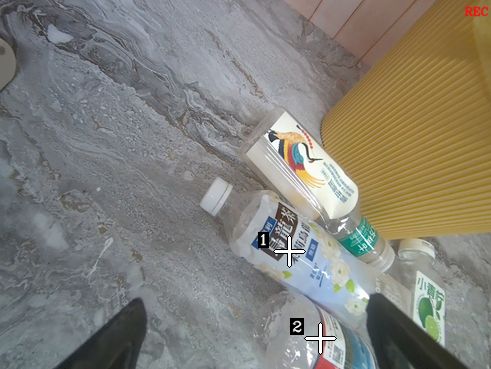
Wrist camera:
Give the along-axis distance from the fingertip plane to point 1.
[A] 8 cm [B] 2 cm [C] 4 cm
[A] 8 cm
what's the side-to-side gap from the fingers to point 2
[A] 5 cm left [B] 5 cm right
[B] 5 cm right
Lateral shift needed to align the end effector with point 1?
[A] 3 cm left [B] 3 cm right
[B] 3 cm right
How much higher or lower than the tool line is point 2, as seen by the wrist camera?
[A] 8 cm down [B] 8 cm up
[A] 8 cm down
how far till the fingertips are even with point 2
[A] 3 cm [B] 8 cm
[A] 3 cm
